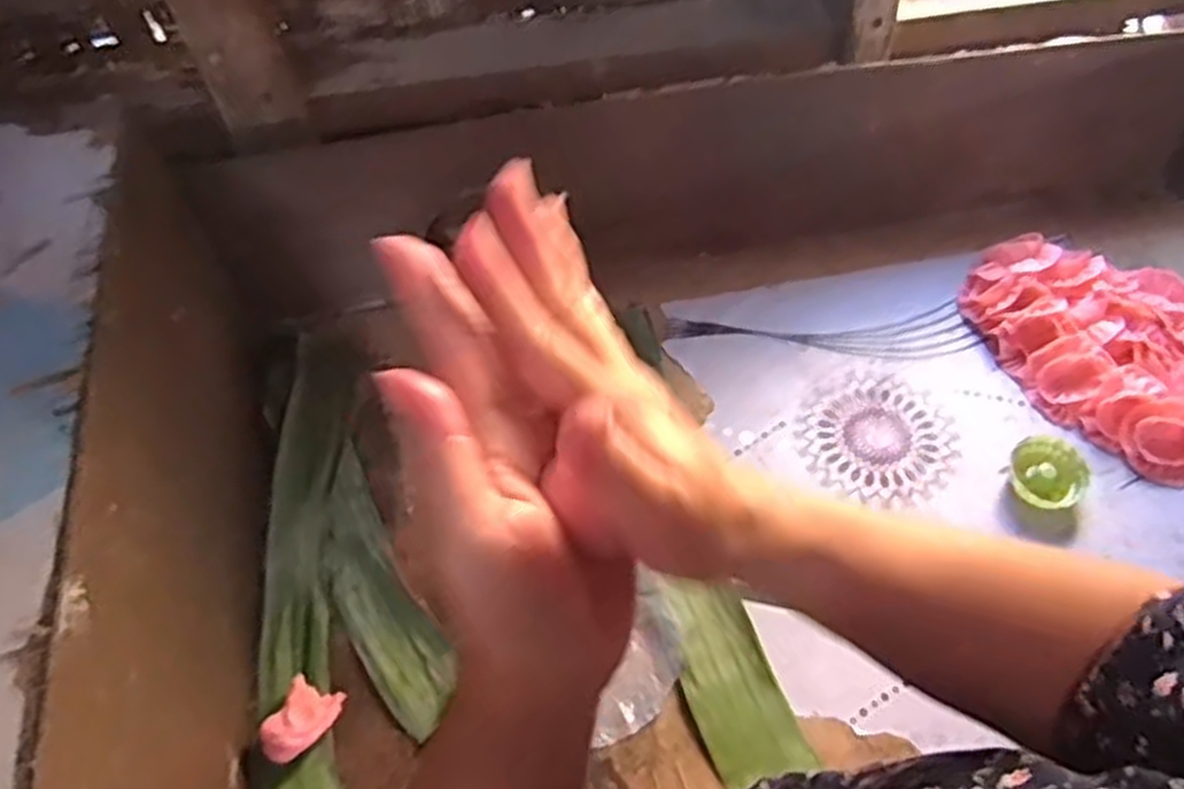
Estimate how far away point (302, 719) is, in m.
0.59
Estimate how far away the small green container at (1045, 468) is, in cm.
72.8
